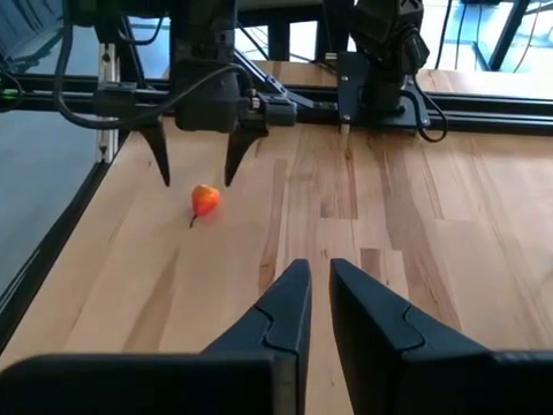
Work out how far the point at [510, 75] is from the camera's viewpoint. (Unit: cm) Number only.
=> 62.1
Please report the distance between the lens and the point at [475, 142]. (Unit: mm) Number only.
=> 517
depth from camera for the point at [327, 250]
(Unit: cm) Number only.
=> 39.5
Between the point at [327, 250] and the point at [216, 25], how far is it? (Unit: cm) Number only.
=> 23.8
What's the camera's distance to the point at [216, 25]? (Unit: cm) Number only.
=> 30.8
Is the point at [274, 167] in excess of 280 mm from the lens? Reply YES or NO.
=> YES.
